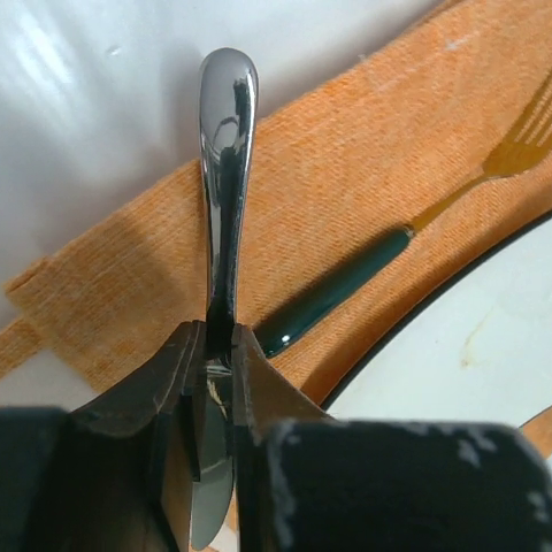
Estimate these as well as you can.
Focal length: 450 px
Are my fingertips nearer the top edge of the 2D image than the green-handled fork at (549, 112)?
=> no
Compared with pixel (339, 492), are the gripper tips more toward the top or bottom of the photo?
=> top
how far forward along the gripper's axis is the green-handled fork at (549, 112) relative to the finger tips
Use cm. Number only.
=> 11.4
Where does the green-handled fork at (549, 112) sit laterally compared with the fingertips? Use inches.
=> 6.0 to the right
